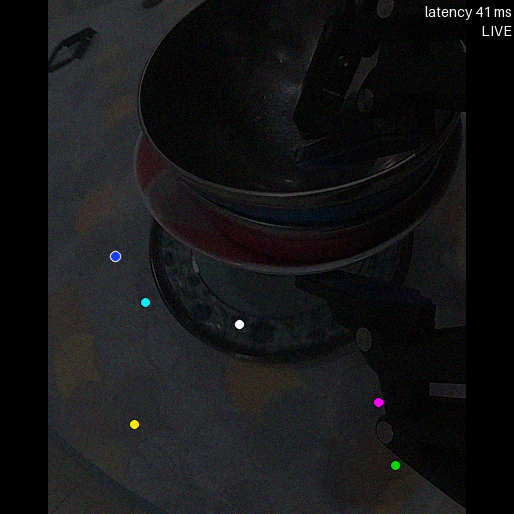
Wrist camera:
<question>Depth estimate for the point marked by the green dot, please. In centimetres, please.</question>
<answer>15.0 cm.</answer>
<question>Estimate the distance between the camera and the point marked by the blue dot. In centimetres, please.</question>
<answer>23.5 cm.</answer>
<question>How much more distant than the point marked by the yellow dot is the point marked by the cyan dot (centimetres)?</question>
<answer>3.5 cm.</answer>
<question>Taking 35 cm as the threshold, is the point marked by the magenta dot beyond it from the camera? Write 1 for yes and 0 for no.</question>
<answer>0</answer>
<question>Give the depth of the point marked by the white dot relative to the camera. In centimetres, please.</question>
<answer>18.1 cm.</answer>
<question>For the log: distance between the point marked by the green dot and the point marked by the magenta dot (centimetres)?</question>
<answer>4.6 cm.</answer>
